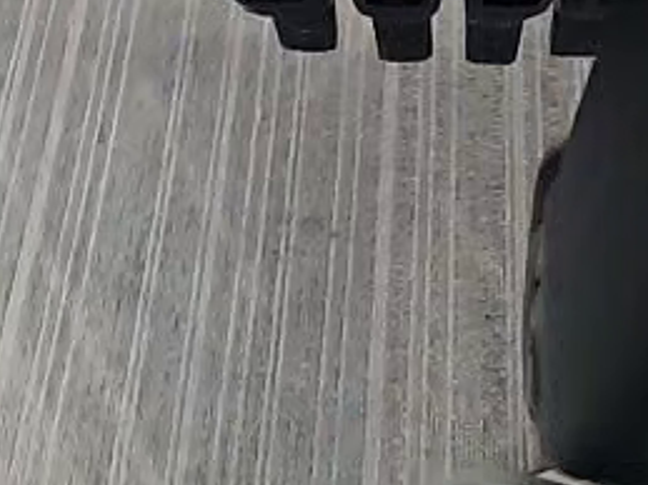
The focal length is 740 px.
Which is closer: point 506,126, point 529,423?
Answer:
Point 529,423.
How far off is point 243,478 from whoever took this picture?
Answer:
62.2 centimetres.
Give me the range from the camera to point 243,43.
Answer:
73.1 centimetres.
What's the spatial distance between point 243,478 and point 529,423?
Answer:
22.9 centimetres.
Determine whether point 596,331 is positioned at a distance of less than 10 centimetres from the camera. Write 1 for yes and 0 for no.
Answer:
1
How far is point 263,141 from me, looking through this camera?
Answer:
69.9 centimetres.
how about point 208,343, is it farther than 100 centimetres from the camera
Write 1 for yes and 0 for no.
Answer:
0
